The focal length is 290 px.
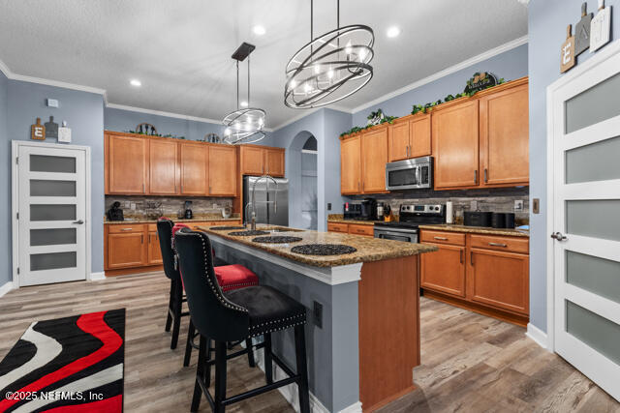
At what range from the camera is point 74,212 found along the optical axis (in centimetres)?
432

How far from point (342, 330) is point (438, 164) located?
115 inches

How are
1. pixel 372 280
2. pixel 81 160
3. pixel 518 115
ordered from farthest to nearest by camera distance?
pixel 81 160 > pixel 518 115 > pixel 372 280

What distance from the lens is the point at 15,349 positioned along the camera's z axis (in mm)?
2287

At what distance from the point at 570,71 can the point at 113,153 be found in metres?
5.74

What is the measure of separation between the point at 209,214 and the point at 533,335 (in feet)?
17.7

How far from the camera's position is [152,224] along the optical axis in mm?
4836

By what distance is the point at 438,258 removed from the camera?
10.9 ft

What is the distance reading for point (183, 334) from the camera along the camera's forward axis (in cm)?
260

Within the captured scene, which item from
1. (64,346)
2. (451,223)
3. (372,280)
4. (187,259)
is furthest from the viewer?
(451,223)

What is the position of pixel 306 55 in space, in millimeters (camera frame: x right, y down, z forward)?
(-40, -1769, 3387)

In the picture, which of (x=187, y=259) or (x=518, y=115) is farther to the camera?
(x=518, y=115)

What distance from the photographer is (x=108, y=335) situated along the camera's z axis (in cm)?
255

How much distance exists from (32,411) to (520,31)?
194 inches

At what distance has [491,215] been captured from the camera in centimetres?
310

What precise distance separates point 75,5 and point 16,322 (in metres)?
3.03

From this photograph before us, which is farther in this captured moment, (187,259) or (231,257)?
(231,257)

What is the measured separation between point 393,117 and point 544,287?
2828 millimetres

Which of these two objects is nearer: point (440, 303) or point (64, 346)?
point (64, 346)

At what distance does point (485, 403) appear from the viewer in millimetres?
1658

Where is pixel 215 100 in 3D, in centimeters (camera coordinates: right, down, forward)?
(-157, -178, 482)

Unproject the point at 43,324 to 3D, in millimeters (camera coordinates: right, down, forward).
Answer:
(-2555, 1132, 2770)

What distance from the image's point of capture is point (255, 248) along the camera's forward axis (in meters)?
1.91
